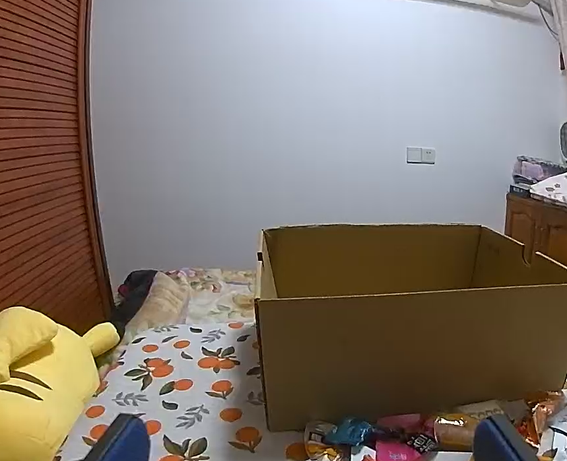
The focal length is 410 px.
From the open cardboard box at <416, 347>, how far is pixel <309, 140>? Report lengths in feet. Digits only.

6.5

I want to know how far pixel <484, 404> is from the camera. Report lengths in feet. Digits only.

1.0

What depth would a depth sensor at the camera report for pixel <299, 129>? Report lengths in feet. Digits only.

7.1

pixel <309, 140> vs the open cardboard box at <416, 347>, which is further away

pixel <309, 140>

How far is pixel <527, 88> from me, looking through this camera? Report lengths in feet. Digits only.

6.9

